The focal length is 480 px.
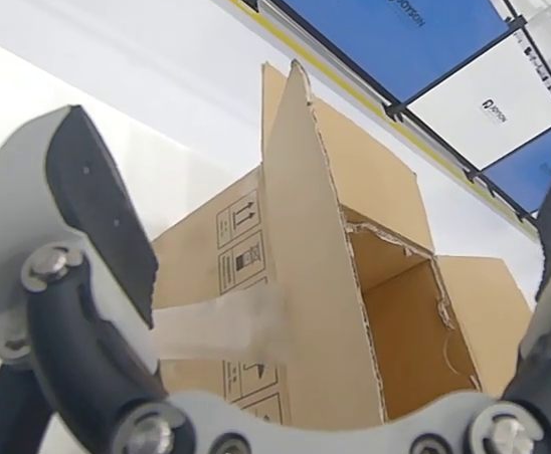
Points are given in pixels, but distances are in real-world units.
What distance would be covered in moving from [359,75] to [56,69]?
7.184 feet

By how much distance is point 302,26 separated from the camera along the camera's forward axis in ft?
8.739

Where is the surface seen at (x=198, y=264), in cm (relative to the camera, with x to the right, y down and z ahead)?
(-5.6, 2.7, 37.9)

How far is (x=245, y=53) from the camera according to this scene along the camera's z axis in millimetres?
2163

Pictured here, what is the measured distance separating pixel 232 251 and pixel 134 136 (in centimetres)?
25.5

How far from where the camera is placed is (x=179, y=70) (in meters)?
1.713

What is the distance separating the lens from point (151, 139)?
1.841ft

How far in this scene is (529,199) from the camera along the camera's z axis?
15.589 ft

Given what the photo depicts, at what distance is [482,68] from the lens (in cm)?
310.5

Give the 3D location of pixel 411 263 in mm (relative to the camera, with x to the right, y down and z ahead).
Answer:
(166, 45, 590)

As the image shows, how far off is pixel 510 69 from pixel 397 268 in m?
3.191

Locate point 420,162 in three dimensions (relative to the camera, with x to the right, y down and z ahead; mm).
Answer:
(1069, -464, 3443)

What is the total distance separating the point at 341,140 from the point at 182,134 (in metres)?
1.140

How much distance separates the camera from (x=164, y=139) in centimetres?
57.6

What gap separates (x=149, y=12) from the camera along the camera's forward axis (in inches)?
67.52

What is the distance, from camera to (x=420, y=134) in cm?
366.6

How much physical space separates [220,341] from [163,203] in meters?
0.255
